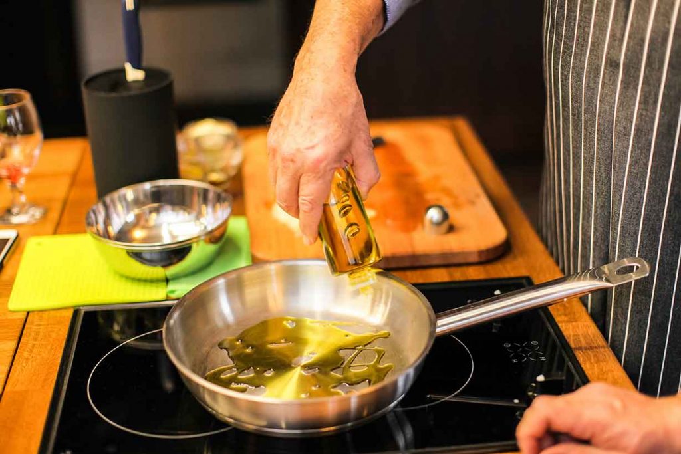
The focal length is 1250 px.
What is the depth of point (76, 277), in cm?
145.6
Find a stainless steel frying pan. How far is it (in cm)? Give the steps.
Location: (336, 302)
Endpoints: (169, 357), (646, 275)
Apparent span = √((646 - 169)² + (357 - 275)²) = 484 px
True span ≈ 49.2 cm
Depth = focal length × true span / apparent span = 1250 × 49.2 / 484 = 127.1 cm
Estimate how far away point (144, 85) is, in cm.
154.4
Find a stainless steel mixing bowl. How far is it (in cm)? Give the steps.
Location: (161, 227)
Endpoints: (91, 235), (229, 218)
Apparent span = √((229 - 91)² + (235 - 218)²) = 139 px
True span ≈ 16.7 cm
Depth = focal length × true span / apparent span = 1250 × 16.7 / 139 = 150.2 cm
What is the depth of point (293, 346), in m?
1.284
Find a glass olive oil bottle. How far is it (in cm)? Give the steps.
Location: (346, 228)
Endpoints: (340, 169), (352, 272)
Apparent span = √((352 - 340)² + (272 - 169)²) = 104 px
True span ≈ 10.5 cm
Depth = focal length × true span / apparent span = 1250 × 10.5 / 104 = 126.2 cm
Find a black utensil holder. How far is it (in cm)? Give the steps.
Location: (130, 128)
Endpoints: (122, 69), (133, 183)
Apparent span = √((133 - 122)² + (183 - 69)²) = 115 px
True span ≈ 14.1 cm
Depth = focal length × true span / apparent span = 1250 × 14.1 / 115 = 153.3 cm
